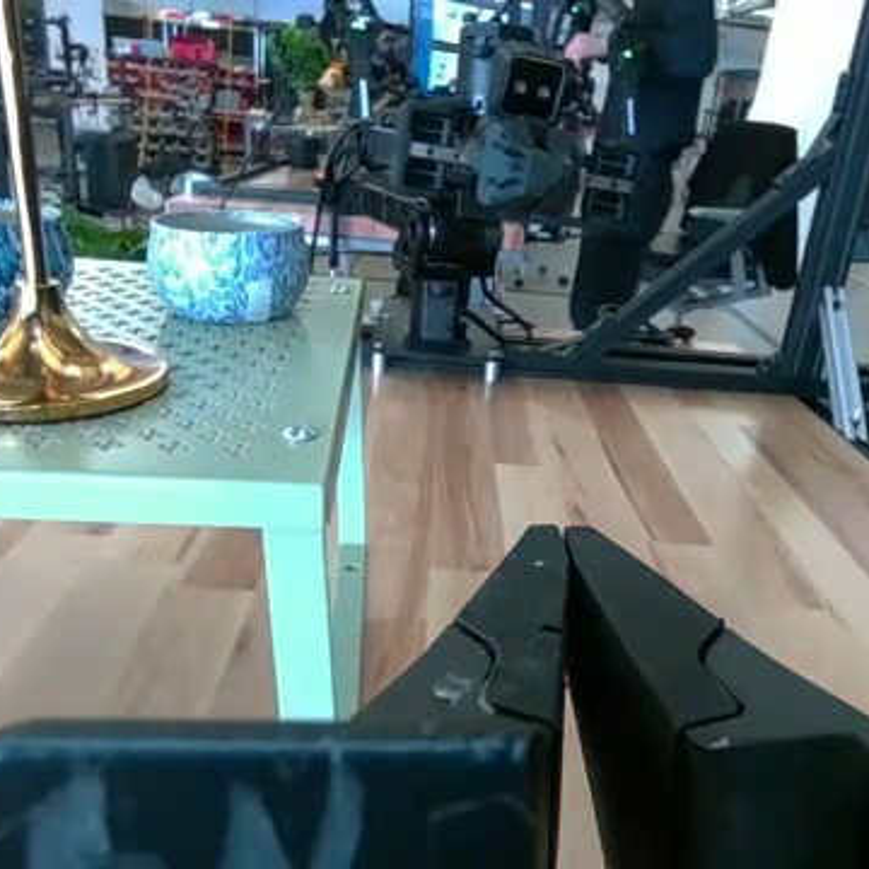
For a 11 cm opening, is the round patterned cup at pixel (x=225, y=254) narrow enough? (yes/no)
yes
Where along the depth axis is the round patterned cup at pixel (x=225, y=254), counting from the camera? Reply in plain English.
The scene depth at the round patterned cup at pixel (x=225, y=254) is 28.6 cm.
